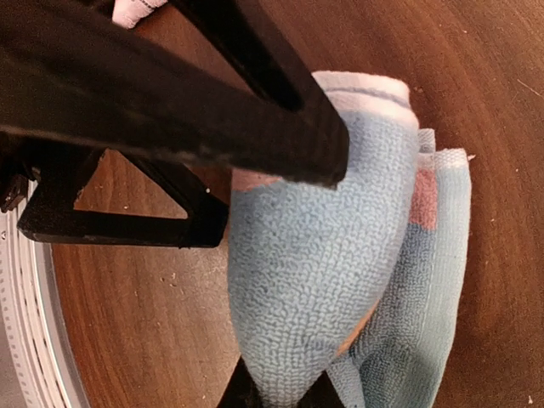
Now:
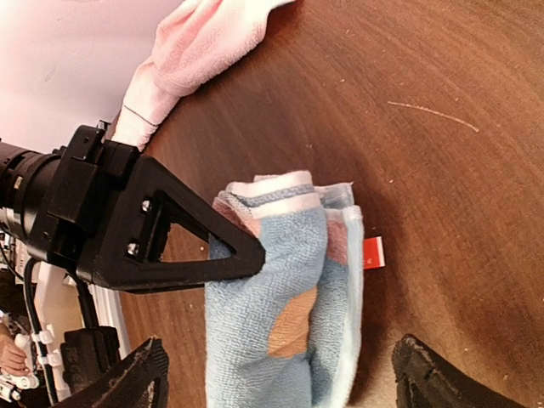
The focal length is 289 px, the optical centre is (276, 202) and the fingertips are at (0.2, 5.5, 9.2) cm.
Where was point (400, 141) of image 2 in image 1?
[528, 129]
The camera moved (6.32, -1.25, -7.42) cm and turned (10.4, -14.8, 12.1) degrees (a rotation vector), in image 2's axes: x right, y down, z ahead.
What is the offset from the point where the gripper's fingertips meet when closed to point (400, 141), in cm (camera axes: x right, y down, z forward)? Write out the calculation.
Same point in image 1: (528, 129)
Lens distortion: too large to triangulate
Depth ≈ 14.4 cm
Right of the camera ≈ 6.7 cm
Down from the camera ≈ -3.3 cm
From the fingertips = (right, down, depth) - fingertips = (6.7, -3.3, 14.4) - (0.2, 5.5, 9.2) = (6.5, -8.8, 5.2) cm
Between the fingers? no
